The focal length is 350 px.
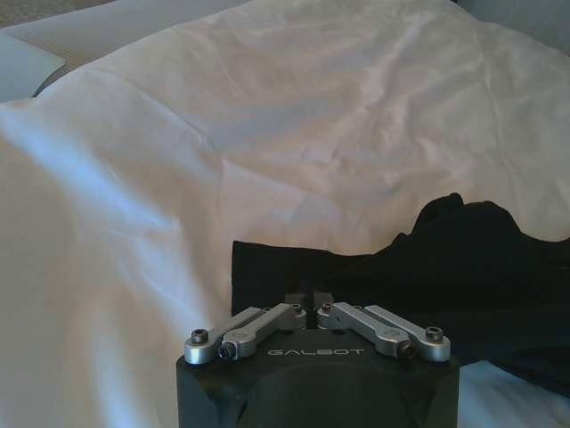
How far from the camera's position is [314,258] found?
0.256 metres

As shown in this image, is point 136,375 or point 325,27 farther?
point 325,27

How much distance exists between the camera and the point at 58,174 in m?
0.232

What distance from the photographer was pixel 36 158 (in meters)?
0.233

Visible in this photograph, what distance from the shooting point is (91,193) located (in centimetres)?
23.3

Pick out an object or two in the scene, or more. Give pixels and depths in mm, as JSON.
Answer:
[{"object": "black cloth", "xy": [356, 276], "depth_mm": 255}]

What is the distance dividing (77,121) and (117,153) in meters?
0.040

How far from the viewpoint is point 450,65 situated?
691 mm

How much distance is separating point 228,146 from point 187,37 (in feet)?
0.580

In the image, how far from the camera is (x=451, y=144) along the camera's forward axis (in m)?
0.456

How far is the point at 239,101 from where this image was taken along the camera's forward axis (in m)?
0.365

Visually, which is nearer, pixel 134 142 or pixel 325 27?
pixel 134 142

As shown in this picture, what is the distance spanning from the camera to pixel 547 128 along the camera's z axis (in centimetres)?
59.8

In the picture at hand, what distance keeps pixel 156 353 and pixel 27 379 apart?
0.057 meters

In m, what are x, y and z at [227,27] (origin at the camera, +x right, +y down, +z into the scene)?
(-0.083, -0.265, 0.485)

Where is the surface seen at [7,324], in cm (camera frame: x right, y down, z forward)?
(-13.7, 5.2, 17.1)

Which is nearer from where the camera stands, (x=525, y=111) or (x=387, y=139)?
(x=387, y=139)

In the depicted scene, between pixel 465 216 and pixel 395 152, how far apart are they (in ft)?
0.479
